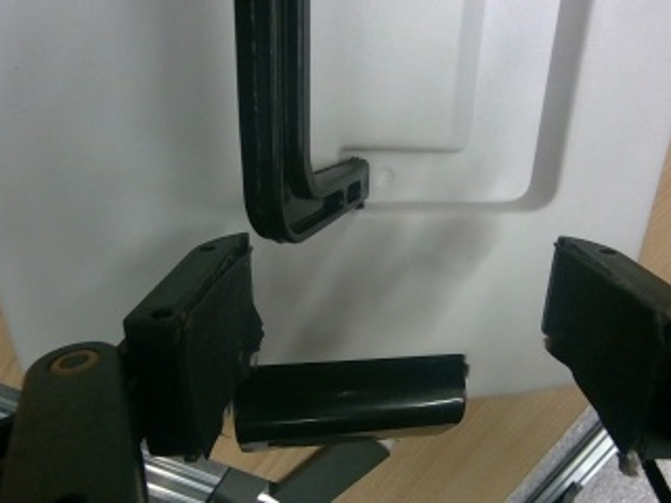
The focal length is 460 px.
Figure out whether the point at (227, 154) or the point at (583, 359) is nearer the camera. The point at (583, 359)
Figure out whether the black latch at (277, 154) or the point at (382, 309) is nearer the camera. The black latch at (277, 154)
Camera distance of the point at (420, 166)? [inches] 4.6 in
